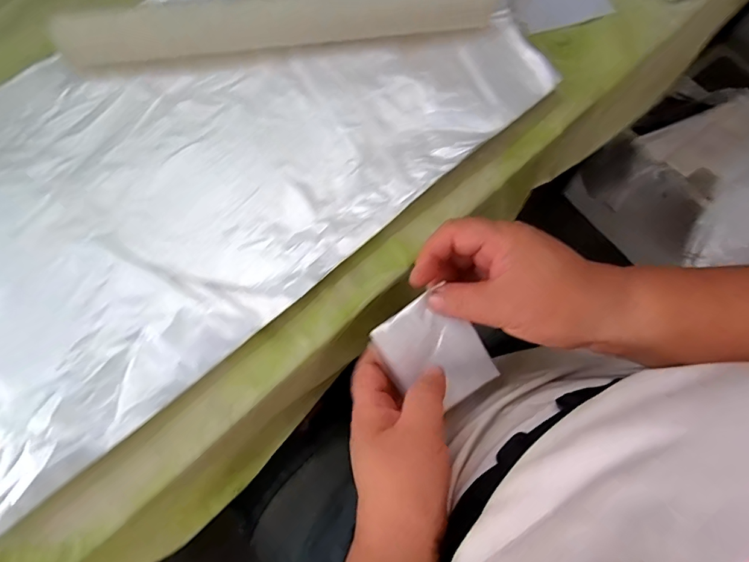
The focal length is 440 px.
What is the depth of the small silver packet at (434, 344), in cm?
31.6
